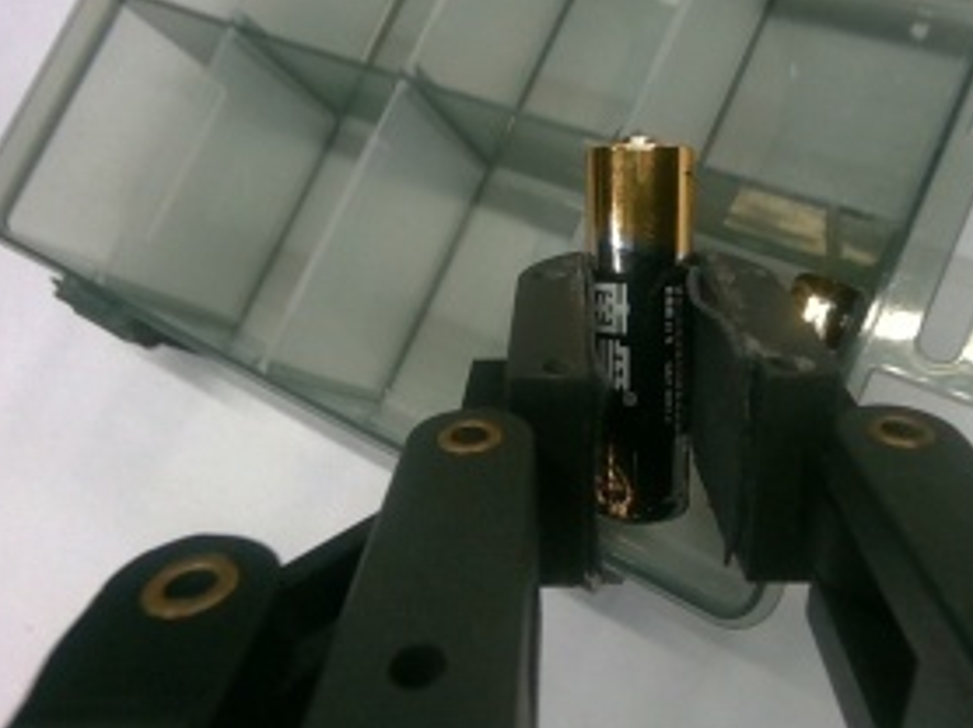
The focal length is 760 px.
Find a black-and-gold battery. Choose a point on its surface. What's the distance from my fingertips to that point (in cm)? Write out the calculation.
Where the fingertips would meet: at (643, 380), depth ≈ 11.2 cm
Black-and-gold battery: at (638, 201), depth ≈ 8.4 cm
Ahead = object depth - fingertip depth = 8.4 - 11.2 = -2.8 cm
Right of the fingertips ≈ -0.3 cm
Down from the fingertips ≈ -2.1 cm
Straight-line distance = sqrt(ahead^2 + right^2 + down^2) = sqrt((-2.8)^2 + (-0.3)^2 + (-2.1)^2) = 3.5 cm
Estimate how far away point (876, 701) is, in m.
0.065
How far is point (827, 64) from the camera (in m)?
0.166
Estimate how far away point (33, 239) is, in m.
0.179
